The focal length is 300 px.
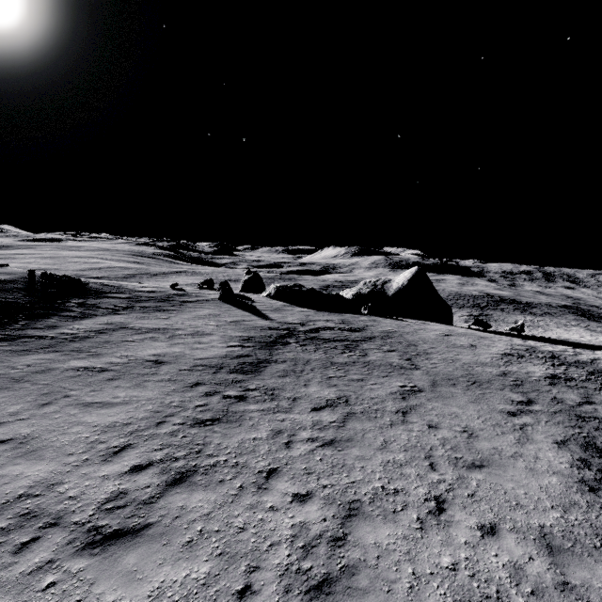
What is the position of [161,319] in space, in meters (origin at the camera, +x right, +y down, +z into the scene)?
(-9.52, 1.25, 20.52)

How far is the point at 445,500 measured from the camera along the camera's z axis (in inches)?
286

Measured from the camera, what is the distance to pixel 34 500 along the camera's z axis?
21.0 feet

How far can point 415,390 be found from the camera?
13367 mm

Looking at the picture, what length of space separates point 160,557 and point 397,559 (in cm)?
441

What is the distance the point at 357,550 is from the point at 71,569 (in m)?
5.09

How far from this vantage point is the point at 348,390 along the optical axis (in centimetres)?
1283

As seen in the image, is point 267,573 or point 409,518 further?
point 409,518

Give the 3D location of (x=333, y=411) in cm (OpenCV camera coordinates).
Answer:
(119, 405, 1104)

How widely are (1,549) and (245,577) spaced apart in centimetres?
439

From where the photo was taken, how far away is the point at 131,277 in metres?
73.7

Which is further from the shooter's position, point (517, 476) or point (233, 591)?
point (517, 476)

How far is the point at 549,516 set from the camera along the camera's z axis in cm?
704

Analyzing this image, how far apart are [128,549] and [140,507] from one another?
96cm

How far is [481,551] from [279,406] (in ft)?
22.2

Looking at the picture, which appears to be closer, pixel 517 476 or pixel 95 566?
pixel 95 566

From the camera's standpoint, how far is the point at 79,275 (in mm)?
69750

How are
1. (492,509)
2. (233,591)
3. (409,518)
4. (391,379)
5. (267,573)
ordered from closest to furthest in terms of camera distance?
(233,591), (267,573), (409,518), (492,509), (391,379)

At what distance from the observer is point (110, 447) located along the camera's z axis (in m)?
8.25

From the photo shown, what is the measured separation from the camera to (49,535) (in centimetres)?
569

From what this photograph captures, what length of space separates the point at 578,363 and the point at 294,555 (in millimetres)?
22489

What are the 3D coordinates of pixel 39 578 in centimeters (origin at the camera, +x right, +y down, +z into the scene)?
(-430, 458, 496)

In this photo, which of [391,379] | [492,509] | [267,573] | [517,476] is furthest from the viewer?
[391,379]
